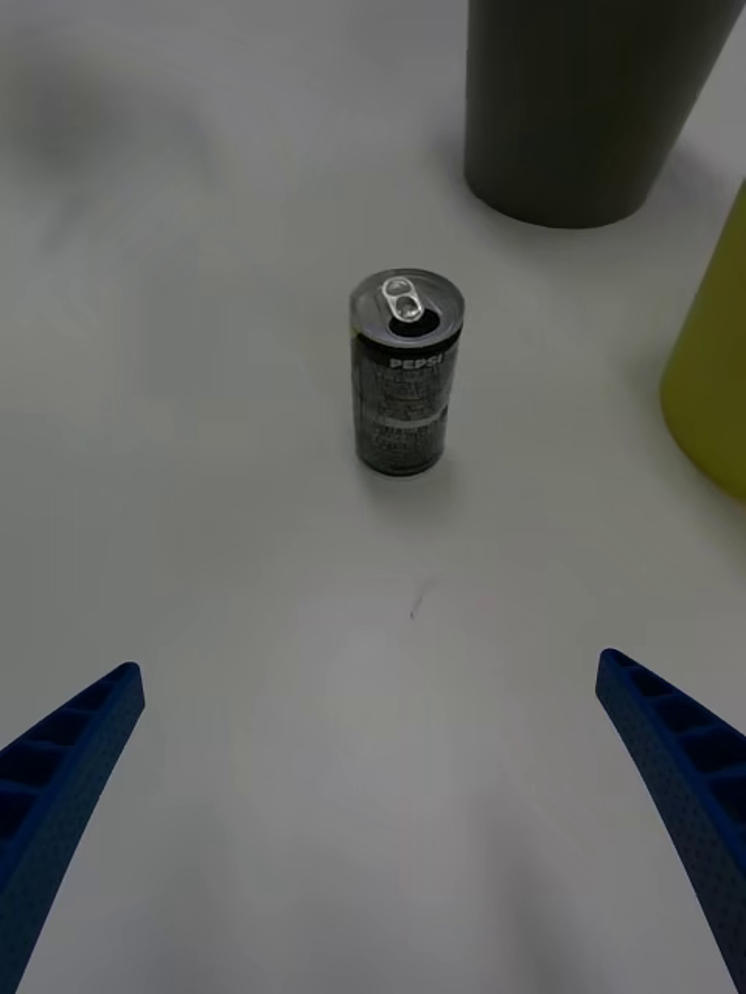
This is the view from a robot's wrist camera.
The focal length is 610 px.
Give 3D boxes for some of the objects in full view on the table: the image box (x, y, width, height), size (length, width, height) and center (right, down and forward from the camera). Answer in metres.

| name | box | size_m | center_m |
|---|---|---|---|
| black pepsi can | [350, 269, 115, 206] | [0.049, 0.048, 0.099] | [0.013, -0.057, 0.311] |

